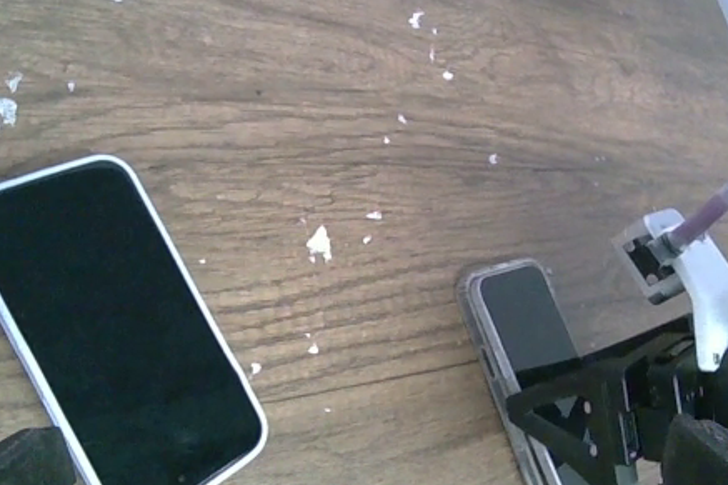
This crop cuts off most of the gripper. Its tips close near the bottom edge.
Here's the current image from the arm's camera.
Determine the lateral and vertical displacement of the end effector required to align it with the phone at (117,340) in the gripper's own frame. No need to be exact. Go 10 cm left and 9 cm down.
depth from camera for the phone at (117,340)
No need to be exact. Somewhere near 27 cm.
